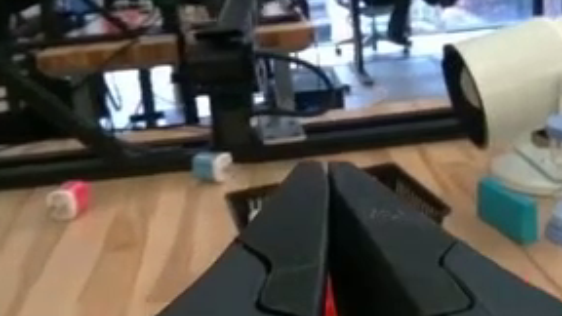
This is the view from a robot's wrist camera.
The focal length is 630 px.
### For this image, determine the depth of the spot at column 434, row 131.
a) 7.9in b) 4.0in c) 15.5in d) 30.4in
d) 30.4in

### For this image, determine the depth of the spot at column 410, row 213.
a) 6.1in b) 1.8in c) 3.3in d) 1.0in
c) 3.3in

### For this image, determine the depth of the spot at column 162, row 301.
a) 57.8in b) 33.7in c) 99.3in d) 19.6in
d) 19.6in

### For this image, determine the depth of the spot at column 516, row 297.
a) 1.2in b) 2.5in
b) 2.5in

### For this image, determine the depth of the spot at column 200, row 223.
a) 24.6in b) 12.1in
a) 24.6in

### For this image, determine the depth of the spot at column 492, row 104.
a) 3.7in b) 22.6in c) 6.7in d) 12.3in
b) 22.6in

